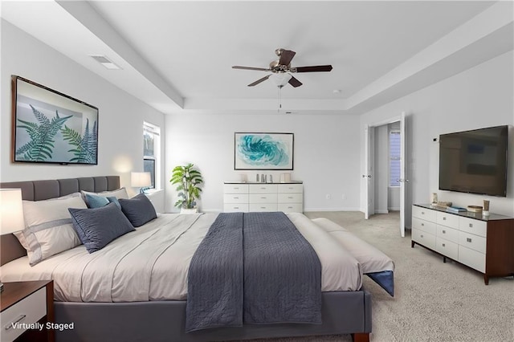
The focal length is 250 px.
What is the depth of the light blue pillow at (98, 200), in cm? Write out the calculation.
Opposite edges: (84, 199), (109, 202)
Physical size ≈ 25.4 cm
Size in pixels = √((109 − 84)² + (202 − 199)²) = 25 px
Distance = focal length × physical size ÷ size in pixels = 250 × 25.4 ÷ 25 = 254.0 cm
